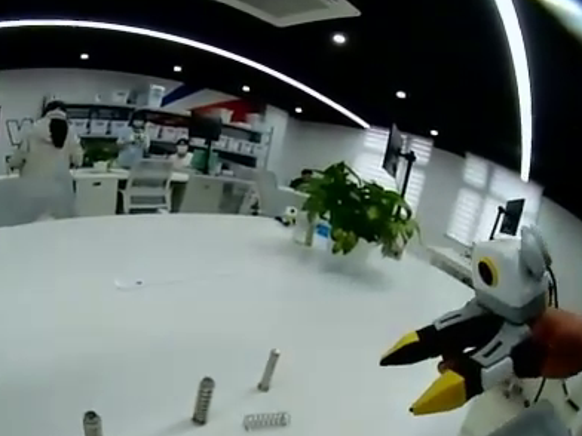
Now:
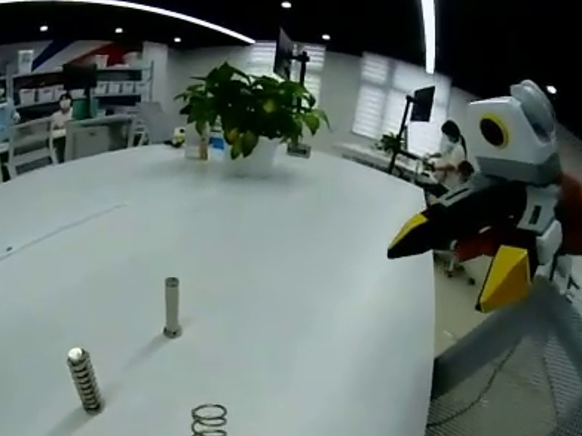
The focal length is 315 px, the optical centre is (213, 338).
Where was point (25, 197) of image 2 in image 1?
[152, 239]
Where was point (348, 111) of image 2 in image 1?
[445, 213]
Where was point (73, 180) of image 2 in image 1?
[195, 236]
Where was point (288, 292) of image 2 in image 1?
[353, 381]
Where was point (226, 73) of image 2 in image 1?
[341, 173]
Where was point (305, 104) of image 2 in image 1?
[403, 213]
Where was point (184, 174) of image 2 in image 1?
[291, 256]
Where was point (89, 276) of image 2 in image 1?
[207, 328]
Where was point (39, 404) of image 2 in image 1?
[158, 407]
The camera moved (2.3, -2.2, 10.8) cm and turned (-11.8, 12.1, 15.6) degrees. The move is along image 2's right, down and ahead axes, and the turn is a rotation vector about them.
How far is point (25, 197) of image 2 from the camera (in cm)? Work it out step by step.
In image 1: (152, 239)
Lens distortion: too large to triangulate
Depth by eye ≈ 62.1 cm
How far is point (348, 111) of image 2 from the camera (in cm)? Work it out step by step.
In image 1: (445, 213)
Lens distortion: too large to triangulate
Depth by eye ≈ 389.0 cm
